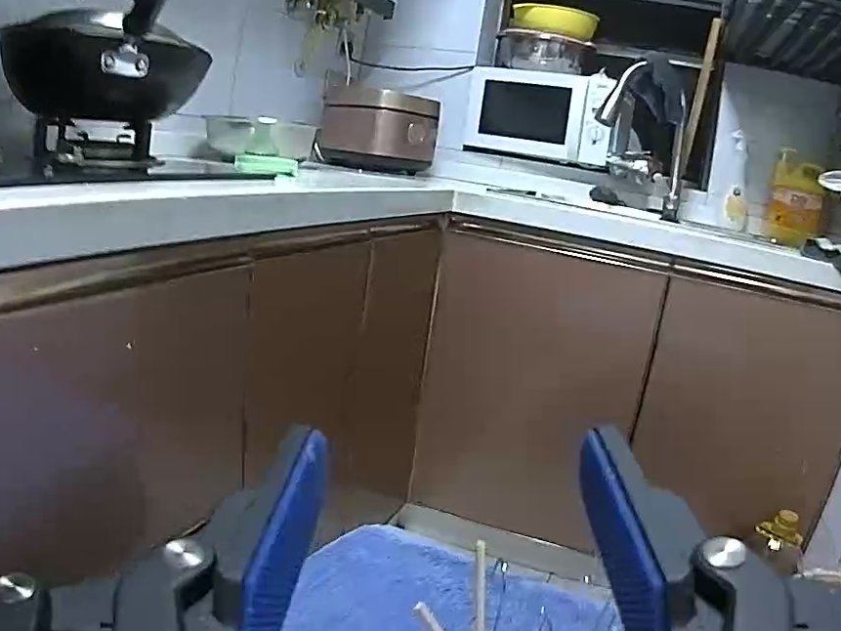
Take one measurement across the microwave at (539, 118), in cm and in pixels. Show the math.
Physical size: about 24.7 cm
Edges: (535, 159), (545, 72)
Apparent size = sqrt((545 - 535)^2 + (159 - 72)^2) = 88 px
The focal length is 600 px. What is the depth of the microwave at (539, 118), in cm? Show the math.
Depth = focal length * physical size / apparent size = 600 * 24.7 / 88 = 168.4 cm
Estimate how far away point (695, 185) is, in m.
1.52
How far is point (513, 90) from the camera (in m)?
1.62
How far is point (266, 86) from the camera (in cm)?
139.4
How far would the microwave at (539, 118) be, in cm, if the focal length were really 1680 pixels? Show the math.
Depth = focal length * physical size / apparent size = 1680 * 24.7 / 88 = 471.5 cm
